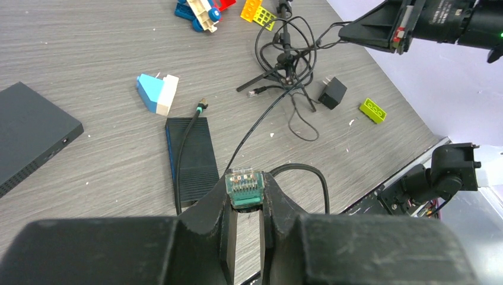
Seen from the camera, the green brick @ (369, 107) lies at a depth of 63.8 centimeters.
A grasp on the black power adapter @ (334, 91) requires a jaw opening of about 5.1 centimeters.
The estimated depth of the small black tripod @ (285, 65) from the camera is 54.2 centimeters.
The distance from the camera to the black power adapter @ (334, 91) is 59.4 centimeters.
